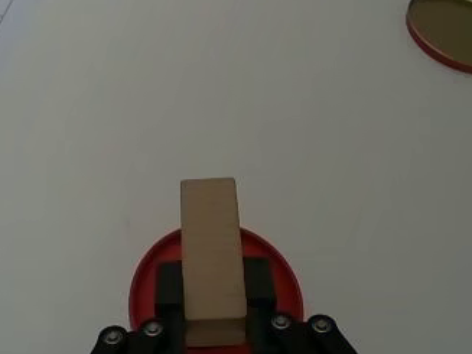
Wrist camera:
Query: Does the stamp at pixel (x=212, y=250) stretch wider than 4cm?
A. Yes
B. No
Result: B.
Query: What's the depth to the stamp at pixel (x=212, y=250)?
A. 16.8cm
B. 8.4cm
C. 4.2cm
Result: A.
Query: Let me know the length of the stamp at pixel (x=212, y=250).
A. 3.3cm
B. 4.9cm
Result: B.
